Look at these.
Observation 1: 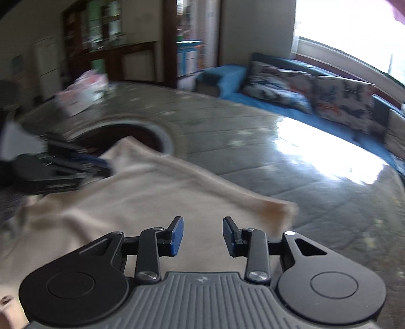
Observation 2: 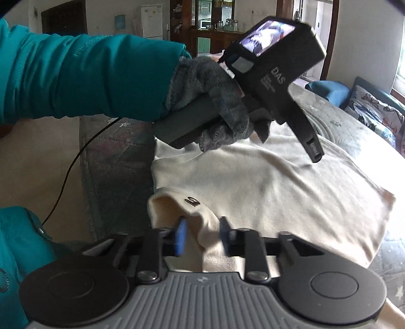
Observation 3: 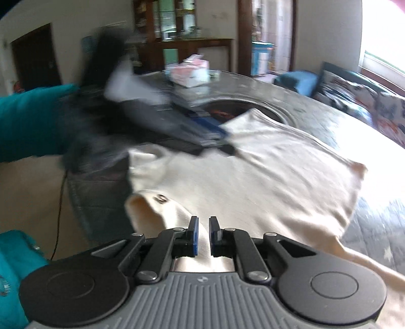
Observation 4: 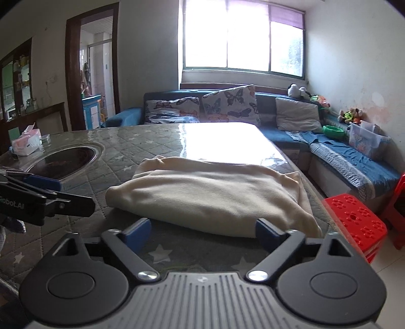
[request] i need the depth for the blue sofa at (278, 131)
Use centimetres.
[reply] 183.6 cm
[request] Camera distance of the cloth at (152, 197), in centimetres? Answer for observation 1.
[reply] 21.9 cm
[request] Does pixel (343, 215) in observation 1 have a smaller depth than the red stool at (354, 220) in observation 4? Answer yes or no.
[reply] yes
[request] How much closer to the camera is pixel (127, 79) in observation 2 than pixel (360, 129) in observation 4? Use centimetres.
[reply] 115.0 cm
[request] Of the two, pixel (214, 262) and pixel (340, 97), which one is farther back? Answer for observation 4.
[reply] pixel (340, 97)
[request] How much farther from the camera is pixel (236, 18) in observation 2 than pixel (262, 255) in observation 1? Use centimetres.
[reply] 202.7 cm
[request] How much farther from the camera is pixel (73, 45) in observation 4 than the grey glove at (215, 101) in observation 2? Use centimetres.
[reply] 151.3 cm
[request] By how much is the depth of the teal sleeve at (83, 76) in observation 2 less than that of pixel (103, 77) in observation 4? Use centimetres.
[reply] 339.0 cm
